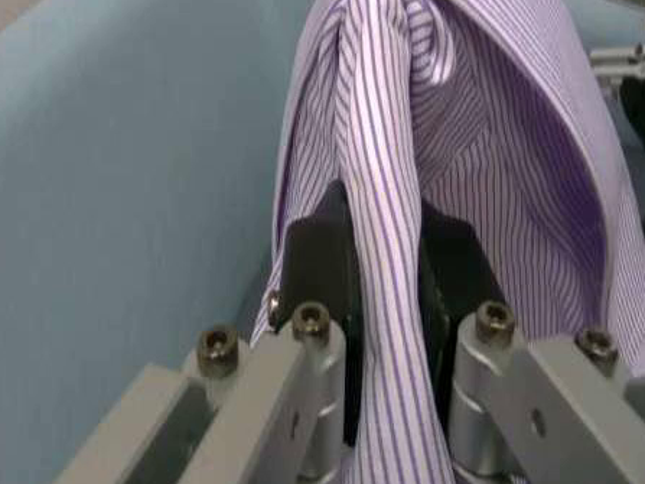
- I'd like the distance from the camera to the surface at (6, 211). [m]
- The z-distance from the camera to the surface at (6, 211) is 0.443 meters.
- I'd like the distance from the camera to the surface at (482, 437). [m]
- The z-distance from the camera to the surface at (482, 437) is 0.085 meters.
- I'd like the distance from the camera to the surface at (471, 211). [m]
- The z-distance from the camera to the surface at (471, 211) is 0.153 meters.
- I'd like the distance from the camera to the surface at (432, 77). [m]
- The z-distance from the camera to the surface at (432, 77) is 0.116 meters.
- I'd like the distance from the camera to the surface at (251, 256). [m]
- The z-distance from the camera to the surface at (251, 256) is 0.741 meters.
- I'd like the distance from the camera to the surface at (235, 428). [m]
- The z-distance from the camera to the surface at (235, 428) is 0.062 meters.
